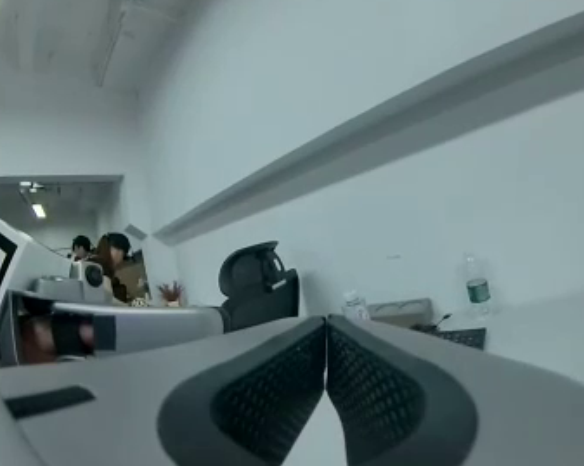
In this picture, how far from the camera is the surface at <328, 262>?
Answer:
Roughly 1.151 m from the viewpoint.
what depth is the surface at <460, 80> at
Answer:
Depth: 0.580 m.
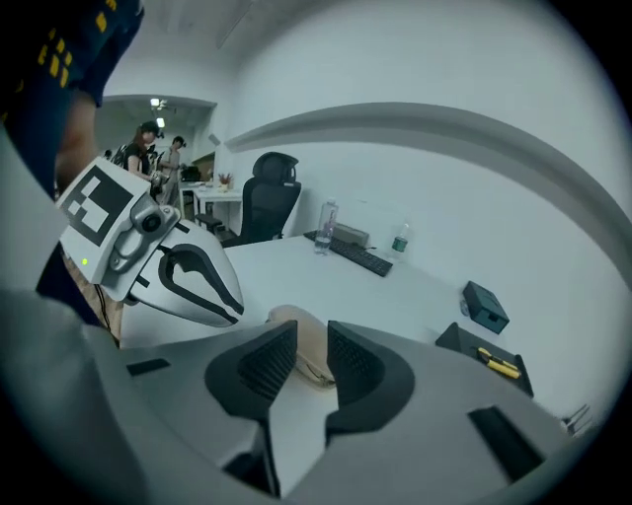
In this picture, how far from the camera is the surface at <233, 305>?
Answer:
Roughly 0.130 m from the viewpoint.
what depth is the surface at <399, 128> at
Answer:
Depth: 0.578 m.
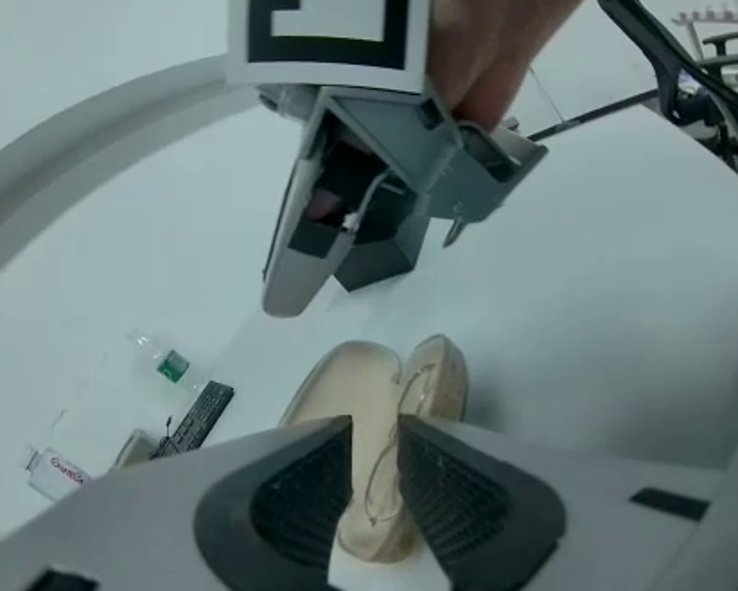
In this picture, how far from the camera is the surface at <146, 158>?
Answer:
Roughly 0.598 m from the viewpoint.
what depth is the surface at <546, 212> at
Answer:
Depth: 0.282 m.
